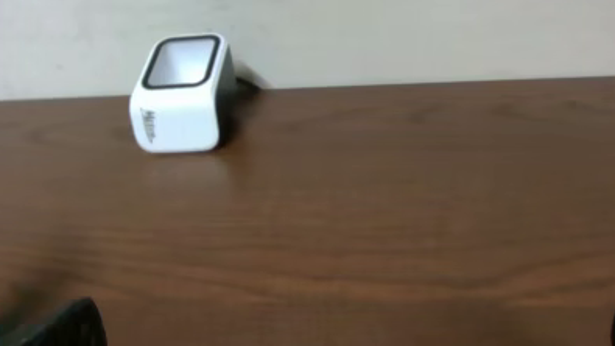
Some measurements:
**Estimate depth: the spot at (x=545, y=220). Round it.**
36 cm

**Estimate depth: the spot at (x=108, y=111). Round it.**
64 cm

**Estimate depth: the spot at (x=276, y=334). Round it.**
31 cm

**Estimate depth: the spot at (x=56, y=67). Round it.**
67 cm

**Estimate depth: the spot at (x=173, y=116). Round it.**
50 cm

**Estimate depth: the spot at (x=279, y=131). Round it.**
54 cm

